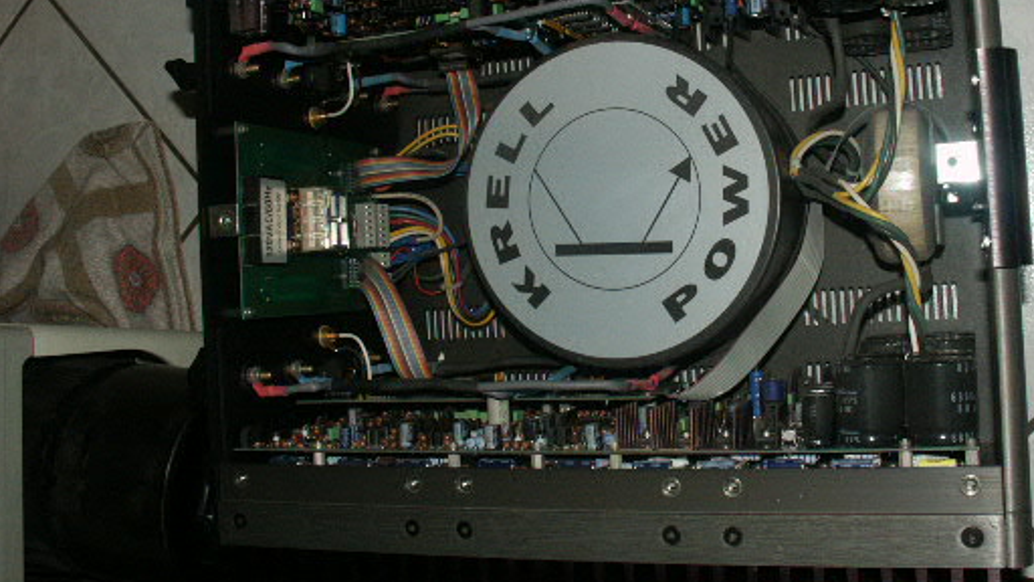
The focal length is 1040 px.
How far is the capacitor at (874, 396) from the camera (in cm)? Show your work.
Edges: (869, 356), (869, 448)
Real size ≈ 4.8 cm
Size in the image = 448 - 356 = 92 px
Distance = focal length * real size / size in the image = 1040 * 4.8 / 92 = 54.3 cm
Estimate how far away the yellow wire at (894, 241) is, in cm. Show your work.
Edges: (841, 182), (923, 303)
Real size ≈ 8.3 cm
Size in the image = sqrt((923 - 841)^2 + (303 - 182)^2) = 146 px
Distance = focal length * real size / size in the image = 1040 * 8.3 / 146 = 59.1 cm
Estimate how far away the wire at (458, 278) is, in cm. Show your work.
Edges: (442, 236), (489, 325)
Real size ≈ 7.1 cm
Size in the image = sqrt((489 - 442)^2 + (325 - 236)^2) = 101 px
Distance = focal length * real size / size in the image = 1040 * 7.1 / 101 = 73.1 cm
